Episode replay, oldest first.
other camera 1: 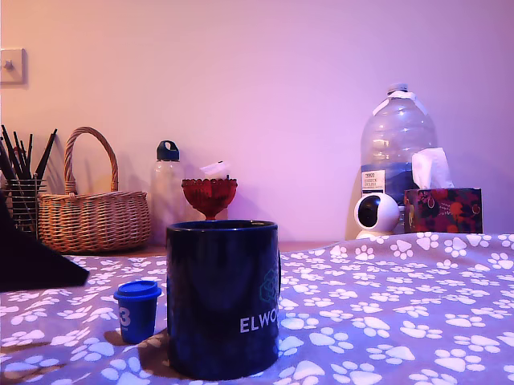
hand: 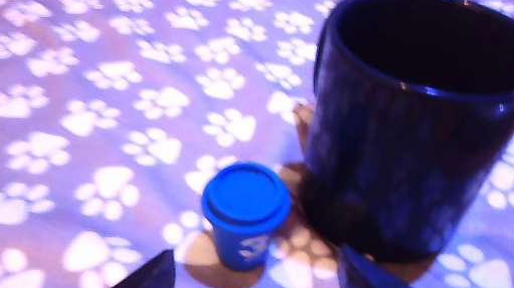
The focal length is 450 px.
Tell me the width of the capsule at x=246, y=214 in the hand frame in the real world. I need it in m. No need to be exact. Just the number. 0.03
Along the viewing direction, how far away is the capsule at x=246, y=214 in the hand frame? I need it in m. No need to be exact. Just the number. 0.17
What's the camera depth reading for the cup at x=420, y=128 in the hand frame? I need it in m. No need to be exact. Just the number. 0.16
